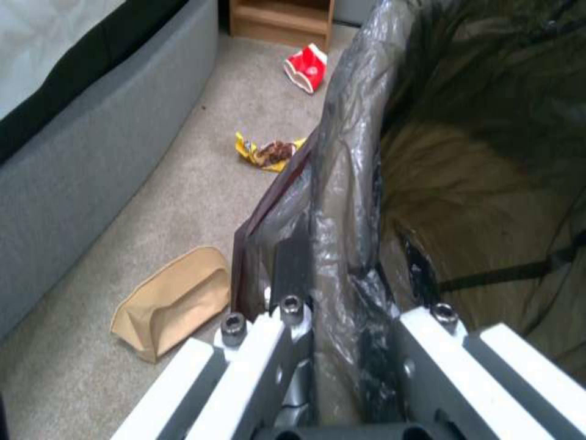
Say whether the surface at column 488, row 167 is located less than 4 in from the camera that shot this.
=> No
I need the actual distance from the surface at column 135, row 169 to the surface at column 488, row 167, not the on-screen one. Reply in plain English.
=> Somewhere around 23.3 in.
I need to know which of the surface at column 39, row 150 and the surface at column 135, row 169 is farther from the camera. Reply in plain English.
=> The surface at column 135, row 169, by depth.
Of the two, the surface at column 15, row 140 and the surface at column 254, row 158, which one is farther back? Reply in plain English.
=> Probably the surface at column 254, row 158.
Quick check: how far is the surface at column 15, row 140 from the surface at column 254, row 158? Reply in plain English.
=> ~17.8 in
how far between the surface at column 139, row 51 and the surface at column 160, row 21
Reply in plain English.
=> I'd say 3.9 in.
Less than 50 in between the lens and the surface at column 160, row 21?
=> Yes
